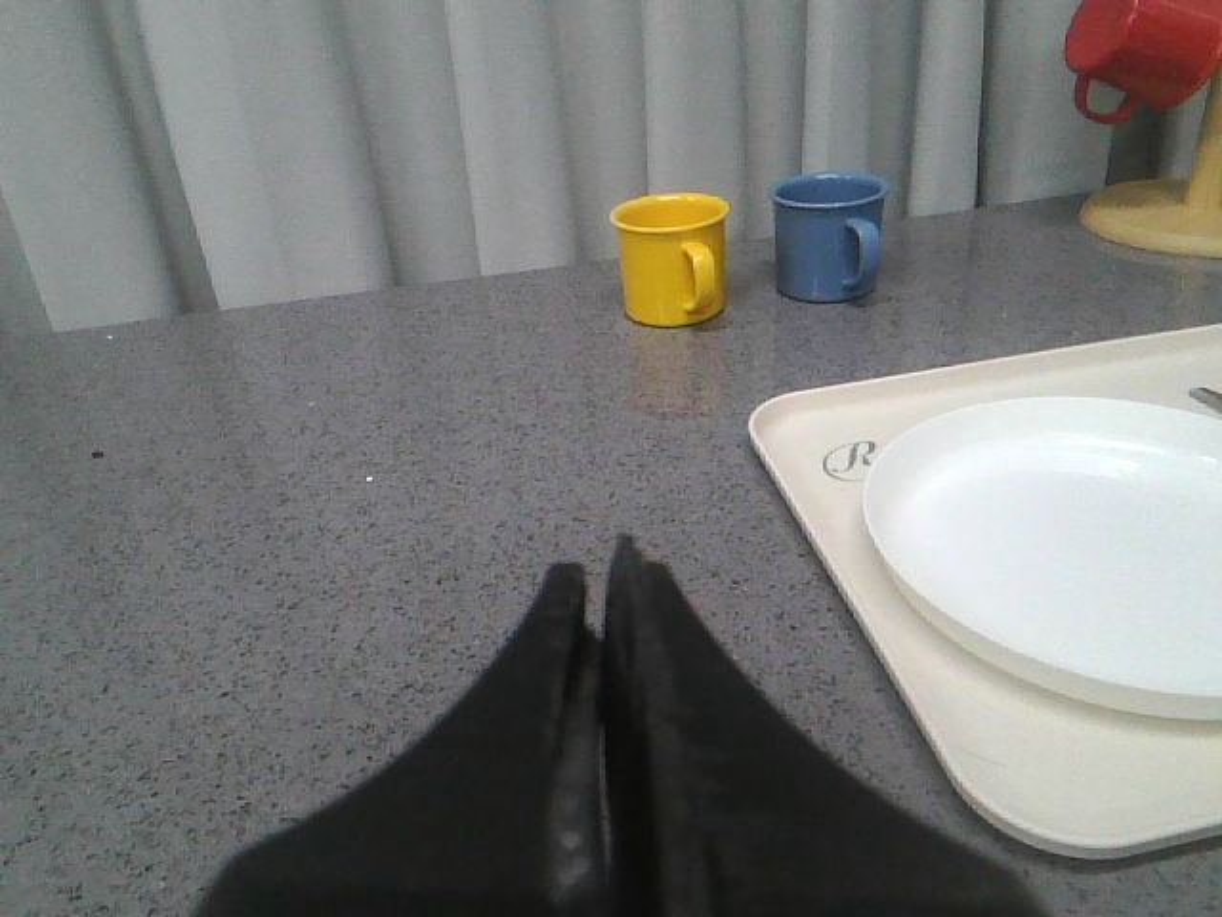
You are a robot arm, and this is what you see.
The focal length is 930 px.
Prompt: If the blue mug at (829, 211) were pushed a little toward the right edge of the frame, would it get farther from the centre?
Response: Yes.

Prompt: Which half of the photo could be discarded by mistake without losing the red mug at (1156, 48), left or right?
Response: Left.

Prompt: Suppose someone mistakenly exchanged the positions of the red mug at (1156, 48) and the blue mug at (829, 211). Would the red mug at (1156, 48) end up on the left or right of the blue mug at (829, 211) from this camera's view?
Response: Left.

